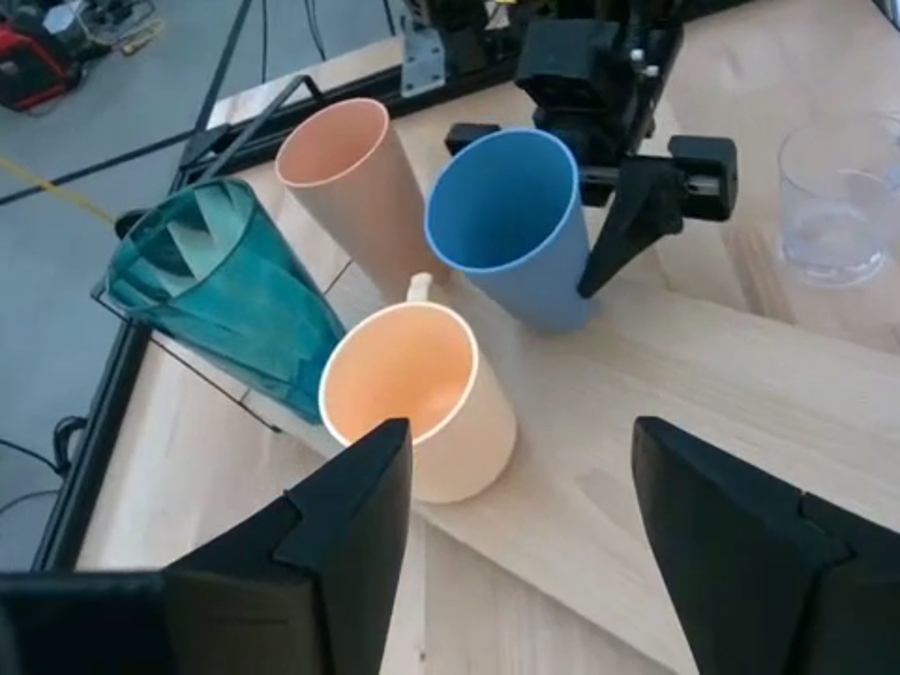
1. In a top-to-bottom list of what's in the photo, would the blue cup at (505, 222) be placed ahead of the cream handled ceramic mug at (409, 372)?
yes
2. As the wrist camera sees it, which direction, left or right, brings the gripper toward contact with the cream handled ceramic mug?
left
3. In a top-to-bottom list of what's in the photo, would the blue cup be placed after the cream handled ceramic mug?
no
